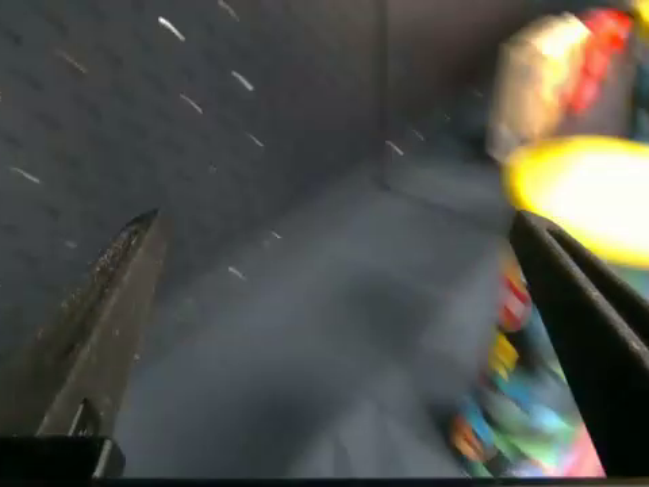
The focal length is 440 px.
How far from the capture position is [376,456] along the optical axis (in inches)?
11.61

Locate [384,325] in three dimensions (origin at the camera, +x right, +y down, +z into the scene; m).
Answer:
(0.052, 0.072, 0.389)

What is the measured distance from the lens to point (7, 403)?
0.067 meters

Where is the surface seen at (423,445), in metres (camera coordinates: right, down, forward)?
(0.067, 0.138, 0.300)

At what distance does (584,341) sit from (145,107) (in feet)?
1.058

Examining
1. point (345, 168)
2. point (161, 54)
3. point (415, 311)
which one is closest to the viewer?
point (161, 54)

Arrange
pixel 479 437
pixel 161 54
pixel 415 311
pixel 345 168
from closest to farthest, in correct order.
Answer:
pixel 479 437, pixel 161 54, pixel 415 311, pixel 345 168

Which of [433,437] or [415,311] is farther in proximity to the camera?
[415,311]

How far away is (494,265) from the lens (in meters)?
0.456

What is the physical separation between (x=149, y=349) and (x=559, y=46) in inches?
21.05

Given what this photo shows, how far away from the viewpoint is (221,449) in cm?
30.1

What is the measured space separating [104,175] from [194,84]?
0.327ft

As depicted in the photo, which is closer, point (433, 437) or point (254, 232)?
point (433, 437)

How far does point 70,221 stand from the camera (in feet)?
1.033

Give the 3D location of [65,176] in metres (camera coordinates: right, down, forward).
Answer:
(-0.183, -0.047, 0.301)

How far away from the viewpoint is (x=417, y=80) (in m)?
0.572

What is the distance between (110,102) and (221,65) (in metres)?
0.097

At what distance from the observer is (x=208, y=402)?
32.9cm

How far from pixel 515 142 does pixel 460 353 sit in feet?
1.078

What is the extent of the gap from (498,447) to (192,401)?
0.704 ft

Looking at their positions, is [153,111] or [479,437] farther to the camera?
[153,111]

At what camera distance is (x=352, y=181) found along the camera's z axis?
543 millimetres

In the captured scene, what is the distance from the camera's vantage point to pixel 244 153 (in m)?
0.412
